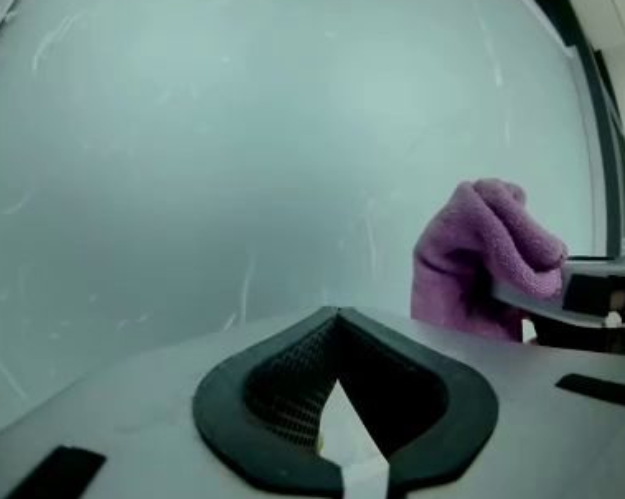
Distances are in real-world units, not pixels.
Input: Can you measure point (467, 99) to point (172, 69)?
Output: 0.43 m
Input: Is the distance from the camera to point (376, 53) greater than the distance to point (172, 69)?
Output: yes
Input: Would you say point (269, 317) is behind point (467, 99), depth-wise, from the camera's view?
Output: no
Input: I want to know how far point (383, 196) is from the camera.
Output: 0.28 m
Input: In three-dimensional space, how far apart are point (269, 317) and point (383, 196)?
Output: 0.18 m
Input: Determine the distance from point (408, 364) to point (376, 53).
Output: 0.34 m
